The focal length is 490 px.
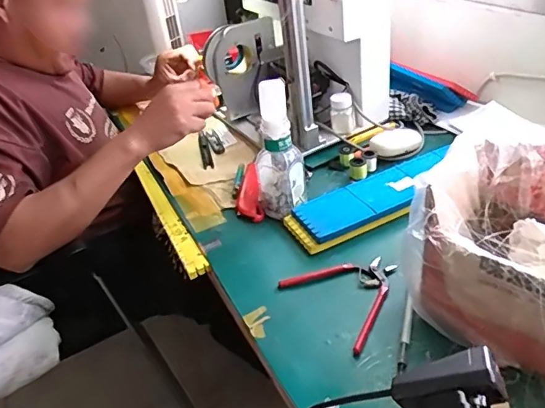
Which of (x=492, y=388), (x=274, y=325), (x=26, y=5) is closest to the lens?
(x=492, y=388)

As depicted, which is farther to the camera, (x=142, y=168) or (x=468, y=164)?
(x=142, y=168)

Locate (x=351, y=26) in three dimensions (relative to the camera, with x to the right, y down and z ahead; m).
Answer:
(0.130, -0.288, 0.768)

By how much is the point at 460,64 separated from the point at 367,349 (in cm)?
71.3

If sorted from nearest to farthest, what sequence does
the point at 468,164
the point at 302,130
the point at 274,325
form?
the point at 468,164 → the point at 274,325 → the point at 302,130

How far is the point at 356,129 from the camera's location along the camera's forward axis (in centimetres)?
87.8

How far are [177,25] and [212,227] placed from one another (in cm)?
84.6

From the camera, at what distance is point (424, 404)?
1.099 ft

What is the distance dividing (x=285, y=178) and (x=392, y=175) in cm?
17.0

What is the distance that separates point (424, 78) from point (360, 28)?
18.4cm

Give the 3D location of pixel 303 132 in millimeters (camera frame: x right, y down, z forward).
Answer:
(54, -123, 831)

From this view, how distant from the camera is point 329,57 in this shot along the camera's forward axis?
33.52 inches

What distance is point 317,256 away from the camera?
2.199 feet

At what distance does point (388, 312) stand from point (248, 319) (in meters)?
0.16

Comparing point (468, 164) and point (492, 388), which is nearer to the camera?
point (492, 388)

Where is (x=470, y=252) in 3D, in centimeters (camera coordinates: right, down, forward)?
(18.7, 4.4, 46.9)

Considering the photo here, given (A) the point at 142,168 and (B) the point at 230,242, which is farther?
(A) the point at 142,168

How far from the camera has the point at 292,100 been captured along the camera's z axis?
2.643 ft

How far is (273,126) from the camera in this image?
661mm

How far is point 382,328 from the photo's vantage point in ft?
1.84

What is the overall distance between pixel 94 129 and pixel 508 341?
28.11 inches

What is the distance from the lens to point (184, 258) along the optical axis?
674 mm

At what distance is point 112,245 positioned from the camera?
2.902 feet
